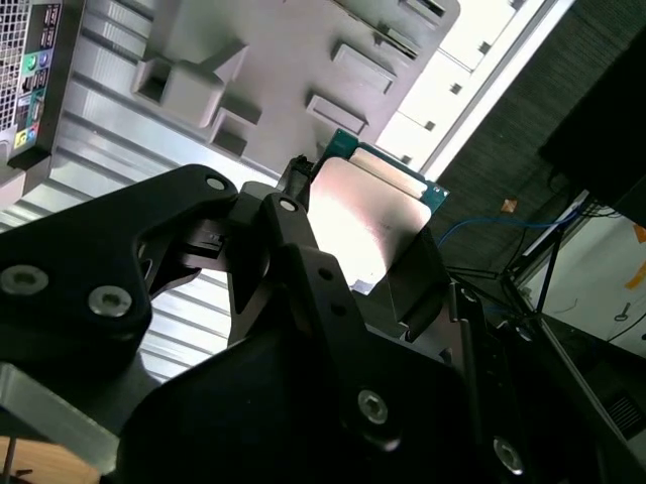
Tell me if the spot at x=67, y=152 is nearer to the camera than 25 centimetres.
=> No
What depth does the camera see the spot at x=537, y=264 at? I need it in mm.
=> The camera is 1307 millimetres from the spot at x=537, y=264.
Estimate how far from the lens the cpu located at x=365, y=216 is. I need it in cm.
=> Looks like 15.1 centimetres.
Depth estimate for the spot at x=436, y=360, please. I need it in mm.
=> The depth is 94 millimetres.
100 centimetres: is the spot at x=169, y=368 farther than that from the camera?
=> No
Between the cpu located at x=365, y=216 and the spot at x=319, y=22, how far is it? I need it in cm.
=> approx 24.5 centimetres
